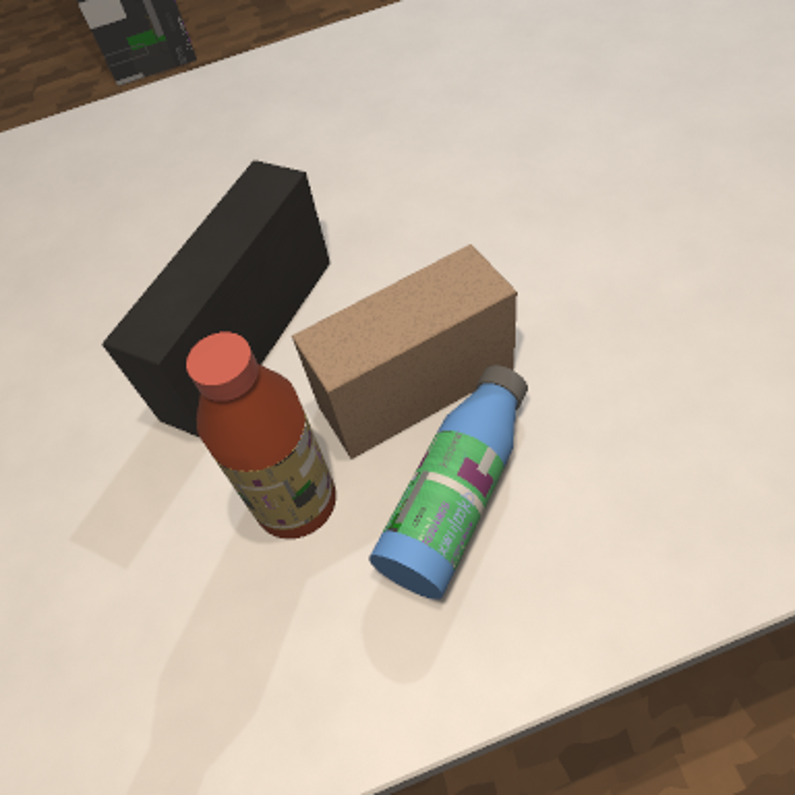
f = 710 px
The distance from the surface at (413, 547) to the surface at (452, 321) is 5.1 inches.
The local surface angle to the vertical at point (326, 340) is 90°.
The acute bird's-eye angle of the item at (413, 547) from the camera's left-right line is 63°.
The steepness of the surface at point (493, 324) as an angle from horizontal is 90°.
